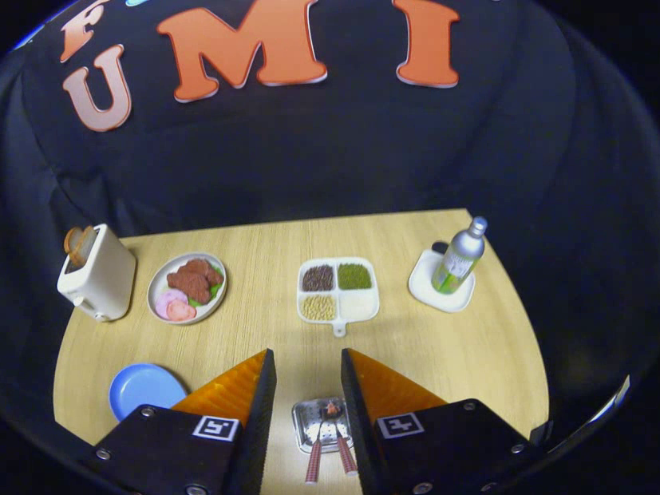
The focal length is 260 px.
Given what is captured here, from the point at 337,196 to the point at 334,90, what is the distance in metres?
0.328

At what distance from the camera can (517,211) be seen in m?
0.699

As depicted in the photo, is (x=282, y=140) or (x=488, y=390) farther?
(x=282, y=140)

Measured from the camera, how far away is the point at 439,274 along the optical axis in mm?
435

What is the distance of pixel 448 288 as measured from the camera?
1.429 feet

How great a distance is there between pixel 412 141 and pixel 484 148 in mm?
206

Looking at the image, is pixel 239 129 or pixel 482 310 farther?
pixel 239 129

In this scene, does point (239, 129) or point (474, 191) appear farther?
point (474, 191)

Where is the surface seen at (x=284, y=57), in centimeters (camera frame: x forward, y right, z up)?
(38.1, -7.8, 43.2)

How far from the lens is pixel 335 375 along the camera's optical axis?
0.372 m

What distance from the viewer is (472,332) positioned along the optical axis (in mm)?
402

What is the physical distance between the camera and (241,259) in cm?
57.8

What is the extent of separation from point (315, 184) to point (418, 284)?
39.0 cm

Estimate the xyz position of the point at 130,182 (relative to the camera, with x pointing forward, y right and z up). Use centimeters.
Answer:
(66.1, -65.8, 25.2)

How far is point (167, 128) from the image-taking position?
0.506m

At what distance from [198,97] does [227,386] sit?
0.630m

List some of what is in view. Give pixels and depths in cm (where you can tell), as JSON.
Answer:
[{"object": "white coaster", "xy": [428, 288], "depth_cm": 47.1}, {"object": "blue plate", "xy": [146, 390], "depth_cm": 32.2}, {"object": "bottle", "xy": [460, 256], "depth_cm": 36.0}, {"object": "white toaster", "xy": [99, 283], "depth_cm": 39.7}, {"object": "small square metal plate", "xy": [306, 414]}]

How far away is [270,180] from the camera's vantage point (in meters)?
0.660
